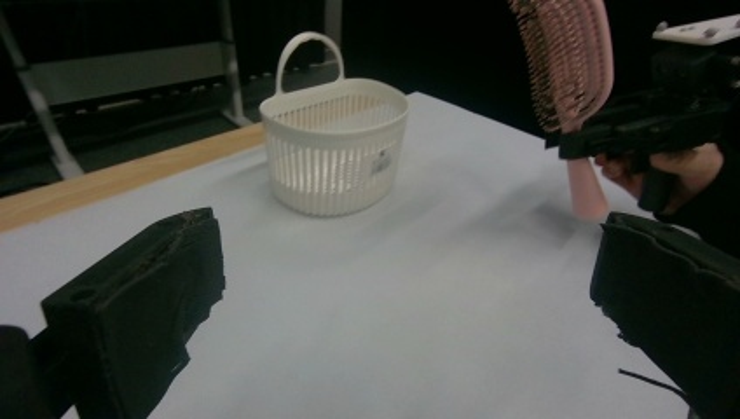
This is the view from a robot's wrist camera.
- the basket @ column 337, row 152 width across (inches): 5.8
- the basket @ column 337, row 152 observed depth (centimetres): 34.5
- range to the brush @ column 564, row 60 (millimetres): 277
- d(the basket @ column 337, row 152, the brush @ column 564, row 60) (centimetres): 19.4
